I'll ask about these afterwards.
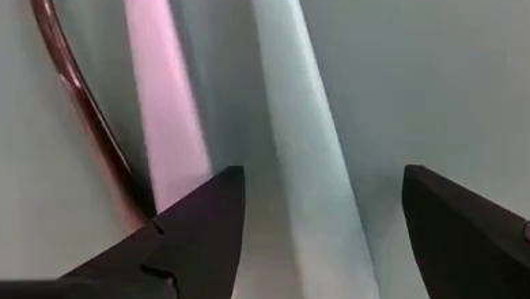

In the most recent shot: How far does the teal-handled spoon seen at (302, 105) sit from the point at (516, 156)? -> approx. 5.6 centimetres
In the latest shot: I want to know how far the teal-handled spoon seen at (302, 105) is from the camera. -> approx. 10.9 centimetres
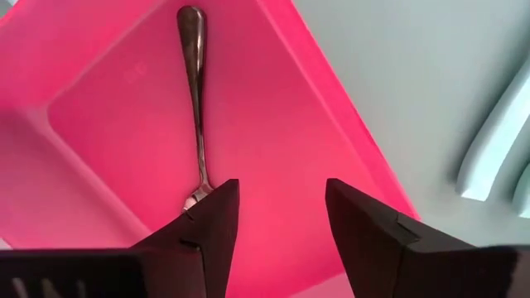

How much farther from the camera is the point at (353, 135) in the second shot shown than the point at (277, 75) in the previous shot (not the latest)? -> 6.3 centimetres
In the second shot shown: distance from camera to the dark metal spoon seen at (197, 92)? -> approx. 16.7 centimetres
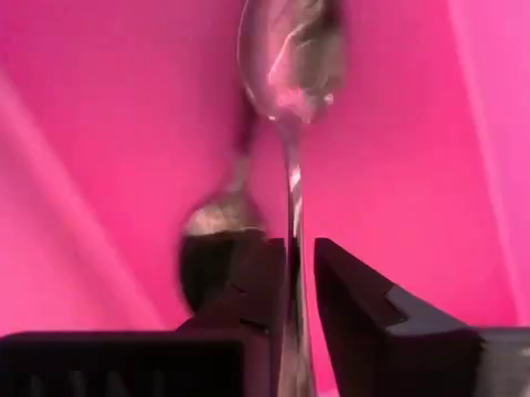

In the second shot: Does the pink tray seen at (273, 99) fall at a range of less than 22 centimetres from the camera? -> yes
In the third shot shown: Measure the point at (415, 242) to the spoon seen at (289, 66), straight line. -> approx. 9.3 centimetres
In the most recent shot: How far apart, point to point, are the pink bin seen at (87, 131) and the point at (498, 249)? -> approx. 18.0 centimetres
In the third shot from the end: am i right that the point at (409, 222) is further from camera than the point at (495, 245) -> yes
